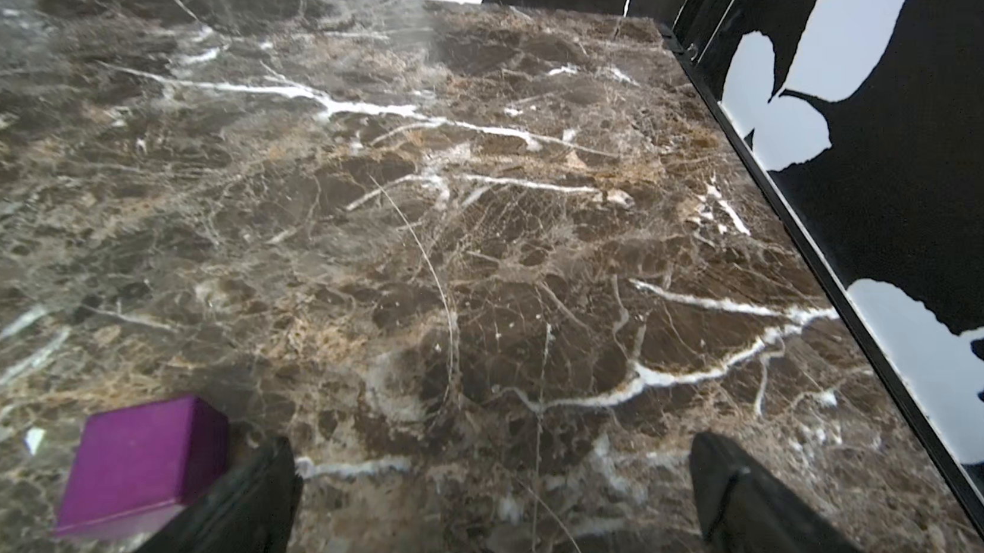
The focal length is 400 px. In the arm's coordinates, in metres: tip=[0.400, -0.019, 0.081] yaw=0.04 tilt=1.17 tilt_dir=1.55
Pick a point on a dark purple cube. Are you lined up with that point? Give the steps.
Dark purple cube: pixel (150, 456)
Spot straight below the gripper: (468, 498)
Offset right in the image ≈ -0.097 m
Offset up in the image ≈ 0.003 m
Image right, in the arm's axes = (cos(yaw), sin(yaw)) = (cos(0.04), sin(0.04)) = (0.999, 0.040)
Image up, in the arm's axes = (-sin(yaw), cos(yaw)) = (-0.040, 0.999)
Move = offset right × image right + offset up × image up = -0.097 × (0.999, 0.040) + 0.003 × (-0.040, 0.999) = (-0.097, -0.001) m
Target = tip + move = (0.400, -0.019) + (-0.097, -0.001) = (0.303, -0.020) m
Length of the move = √((-0.097)² + (-0.001)²) = 0.097 m
Lined up (within 0.02 m)? 0.097 ≥ 0.02, so no
